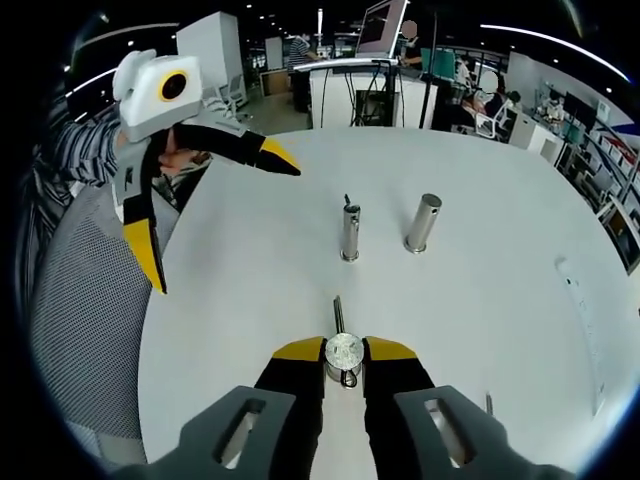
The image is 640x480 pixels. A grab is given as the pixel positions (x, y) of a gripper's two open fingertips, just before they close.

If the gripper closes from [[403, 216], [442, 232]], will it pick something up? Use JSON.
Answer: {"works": true}

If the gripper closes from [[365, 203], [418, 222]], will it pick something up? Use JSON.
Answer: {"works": false, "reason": "finger_hits_object"}

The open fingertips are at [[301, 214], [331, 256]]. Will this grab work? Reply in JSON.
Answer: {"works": false, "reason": "misses"}

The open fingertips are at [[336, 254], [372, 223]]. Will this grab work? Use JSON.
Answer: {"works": true}

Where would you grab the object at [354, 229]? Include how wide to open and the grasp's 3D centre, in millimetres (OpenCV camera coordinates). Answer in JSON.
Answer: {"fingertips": [[329, 235], [363, 222]], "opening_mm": 36, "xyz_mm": [12, -15, 193]}

